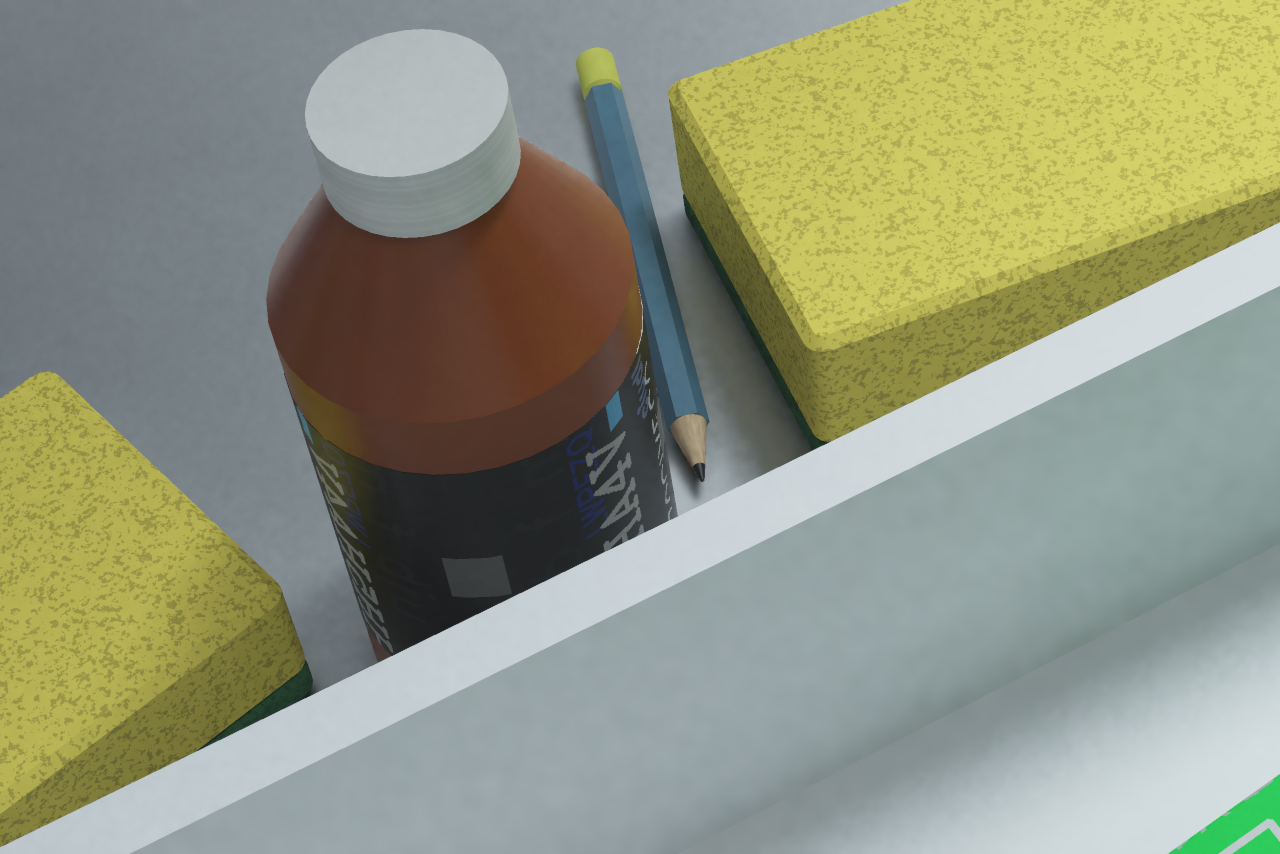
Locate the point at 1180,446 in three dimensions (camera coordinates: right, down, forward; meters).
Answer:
(0.088, 0.003, 0.479)

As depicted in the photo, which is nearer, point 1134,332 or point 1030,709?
point 1134,332

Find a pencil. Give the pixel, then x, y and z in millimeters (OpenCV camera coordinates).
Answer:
(648, 255), at (2, -33, 570)

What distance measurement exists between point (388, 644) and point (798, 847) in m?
0.078

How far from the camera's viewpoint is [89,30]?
63.8cm

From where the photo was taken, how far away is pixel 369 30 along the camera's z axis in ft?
2.061

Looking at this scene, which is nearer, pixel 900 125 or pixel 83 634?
pixel 83 634

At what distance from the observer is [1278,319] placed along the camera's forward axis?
467 millimetres

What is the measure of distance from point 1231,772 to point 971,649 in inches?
1.87

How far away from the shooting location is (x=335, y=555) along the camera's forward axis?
1.780ft

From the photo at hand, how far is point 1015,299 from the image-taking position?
1.719 ft

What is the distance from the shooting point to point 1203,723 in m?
0.497

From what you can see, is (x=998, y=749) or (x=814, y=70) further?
(x=814, y=70)

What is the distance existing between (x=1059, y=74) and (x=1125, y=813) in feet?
0.468

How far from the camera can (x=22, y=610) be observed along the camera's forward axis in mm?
505

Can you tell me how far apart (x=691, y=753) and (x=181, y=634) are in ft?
0.297

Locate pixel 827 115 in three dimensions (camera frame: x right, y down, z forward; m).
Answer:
(0.035, -0.058, 0.548)

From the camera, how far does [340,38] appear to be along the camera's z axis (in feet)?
2.060
